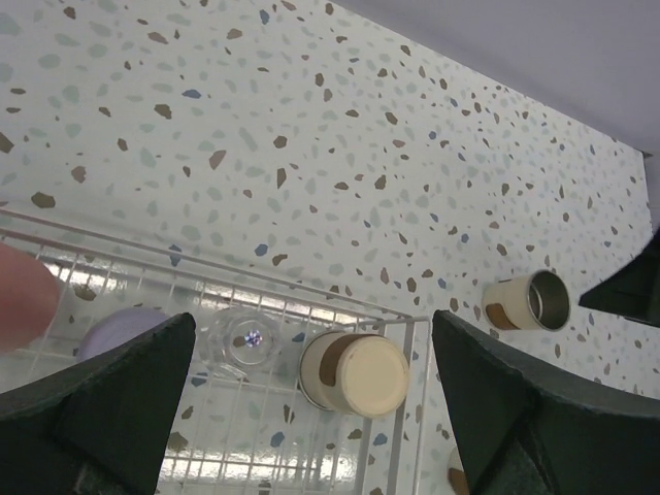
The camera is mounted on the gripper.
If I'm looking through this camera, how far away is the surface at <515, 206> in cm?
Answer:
62.8
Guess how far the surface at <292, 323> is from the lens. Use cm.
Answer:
43.6
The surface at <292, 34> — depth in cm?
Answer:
51.9
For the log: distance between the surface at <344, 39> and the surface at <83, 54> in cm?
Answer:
32.2
